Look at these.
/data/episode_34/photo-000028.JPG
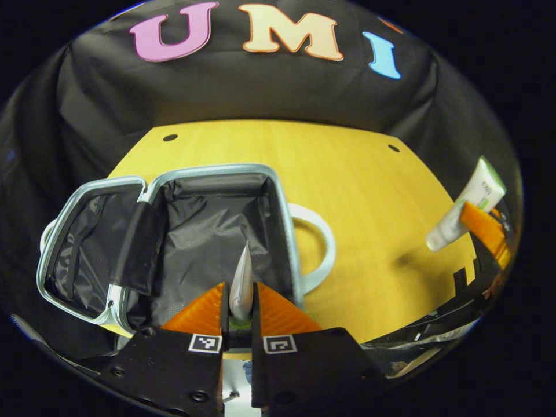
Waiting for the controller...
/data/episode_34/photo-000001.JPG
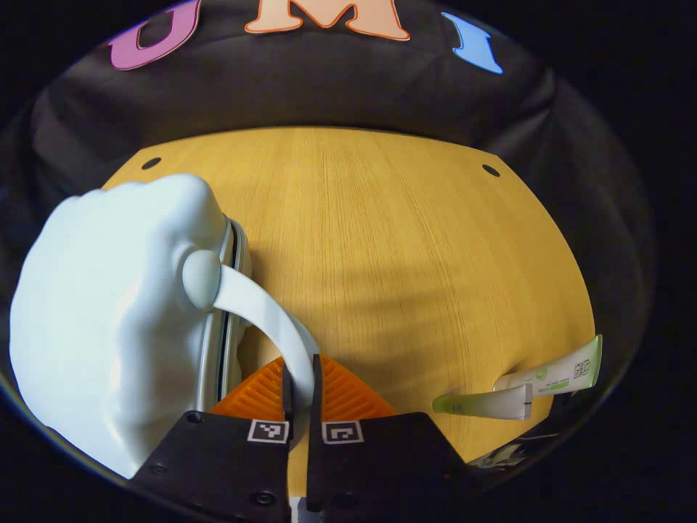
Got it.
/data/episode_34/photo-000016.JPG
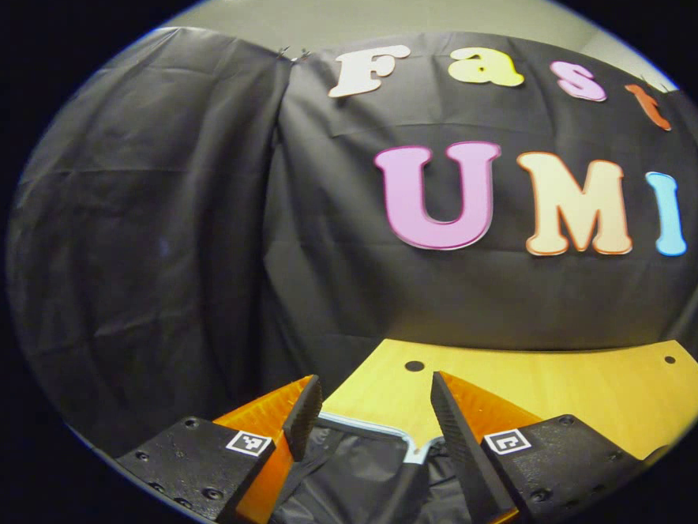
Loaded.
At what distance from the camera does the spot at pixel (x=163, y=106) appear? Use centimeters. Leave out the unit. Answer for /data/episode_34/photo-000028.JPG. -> 49.3
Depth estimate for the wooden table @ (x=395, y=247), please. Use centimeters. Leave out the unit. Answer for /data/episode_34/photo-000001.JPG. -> 26.9
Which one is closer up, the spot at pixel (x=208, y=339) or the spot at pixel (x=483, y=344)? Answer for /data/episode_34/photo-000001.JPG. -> spot at pixel (x=208, y=339)
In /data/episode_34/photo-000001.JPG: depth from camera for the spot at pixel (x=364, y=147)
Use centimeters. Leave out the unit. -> 40.7
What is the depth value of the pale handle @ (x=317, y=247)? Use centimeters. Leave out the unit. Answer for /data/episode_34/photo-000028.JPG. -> 30.6
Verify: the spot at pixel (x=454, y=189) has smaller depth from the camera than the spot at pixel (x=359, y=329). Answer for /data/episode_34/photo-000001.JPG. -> no
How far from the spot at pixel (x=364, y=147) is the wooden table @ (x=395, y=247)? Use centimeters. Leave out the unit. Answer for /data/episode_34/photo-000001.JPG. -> 27.3
